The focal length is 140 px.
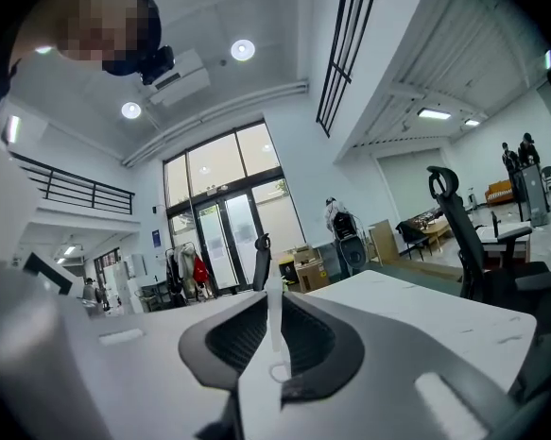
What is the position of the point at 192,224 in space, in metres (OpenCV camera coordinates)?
(-2.207, 0.106, 3.478)

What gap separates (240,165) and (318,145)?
6.596 feet

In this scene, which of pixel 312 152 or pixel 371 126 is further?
pixel 312 152

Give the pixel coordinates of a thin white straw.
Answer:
(273, 309)

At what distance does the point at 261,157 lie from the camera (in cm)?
349.7

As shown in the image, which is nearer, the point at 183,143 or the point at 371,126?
the point at 371,126

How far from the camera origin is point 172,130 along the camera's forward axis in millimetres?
3066

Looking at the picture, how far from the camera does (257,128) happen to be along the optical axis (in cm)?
360.8

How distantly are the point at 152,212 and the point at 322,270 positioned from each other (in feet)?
14.74

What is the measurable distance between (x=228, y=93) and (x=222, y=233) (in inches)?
151.86

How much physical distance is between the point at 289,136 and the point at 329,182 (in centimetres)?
149.3

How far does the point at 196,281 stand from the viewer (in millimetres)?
2760

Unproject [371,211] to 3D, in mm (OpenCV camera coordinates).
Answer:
(2148, -208, 2835)

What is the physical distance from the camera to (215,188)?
348.1cm

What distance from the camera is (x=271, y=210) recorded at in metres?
3.38

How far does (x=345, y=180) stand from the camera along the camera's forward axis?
2.97 meters

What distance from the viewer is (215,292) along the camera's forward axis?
3089mm

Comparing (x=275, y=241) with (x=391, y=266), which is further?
(x=275, y=241)
